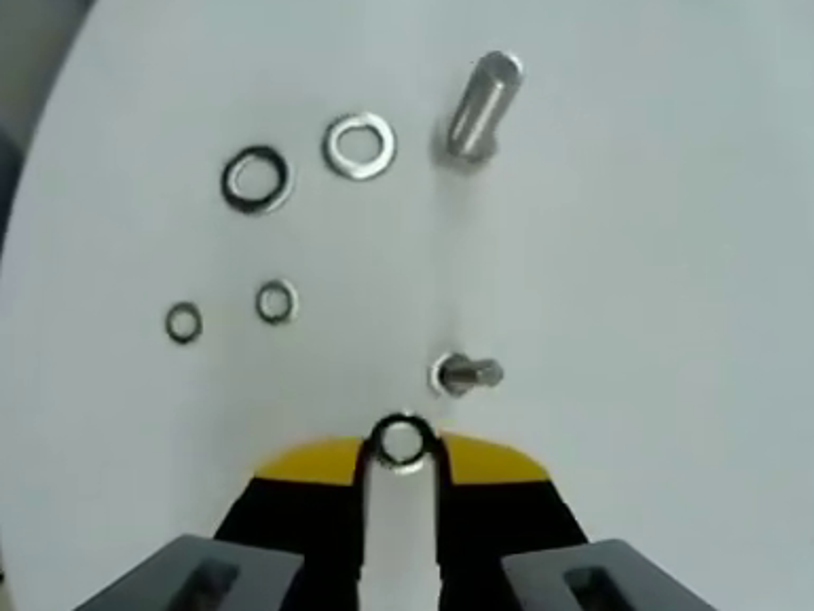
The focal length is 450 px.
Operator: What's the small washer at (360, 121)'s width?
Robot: 0.03 meters
